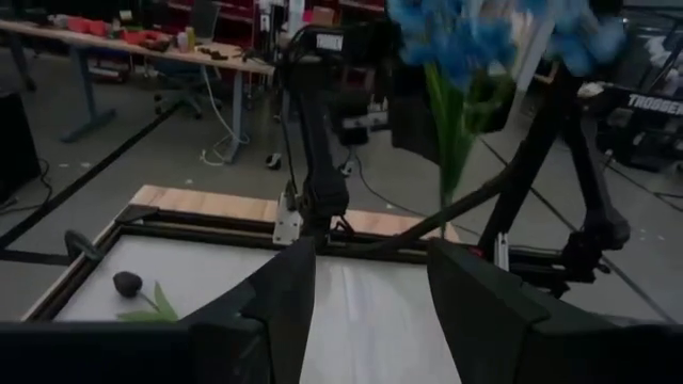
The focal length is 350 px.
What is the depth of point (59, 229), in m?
1.843
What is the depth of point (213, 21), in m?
3.142
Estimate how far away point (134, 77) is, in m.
4.308
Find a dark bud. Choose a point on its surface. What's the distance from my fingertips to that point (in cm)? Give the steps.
Where the fingertips would meet: pixel (375, 255), depth ≈ 11.0 cm
Dark bud: pixel (126, 281), depth ≈ 52.8 cm
Forward = object depth - fingertip depth = 52.8 - 11.0 = 41.8 cm
Right of the fingertips ≈ -34.5 cm
Down from the fingertips ≈ 11.3 cm
Straight-line distance = √(forward² + right² + down²) = √(41.8² + (-34.5)² + 11.3²) = 55.4 cm
